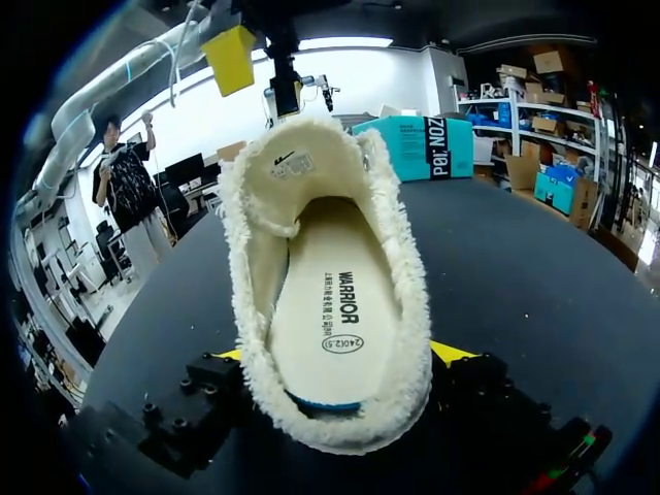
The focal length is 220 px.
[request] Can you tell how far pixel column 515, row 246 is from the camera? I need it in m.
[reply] About 0.176 metres.
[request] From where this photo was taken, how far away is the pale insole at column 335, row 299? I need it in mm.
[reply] About 108 millimetres.
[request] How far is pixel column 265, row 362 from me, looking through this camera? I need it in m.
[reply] About 0.063 metres.
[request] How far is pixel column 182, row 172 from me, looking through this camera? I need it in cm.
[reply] About 209.6 centimetres.
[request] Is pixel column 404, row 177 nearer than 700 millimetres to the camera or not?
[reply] Yes.
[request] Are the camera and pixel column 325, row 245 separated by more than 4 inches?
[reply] Yes.
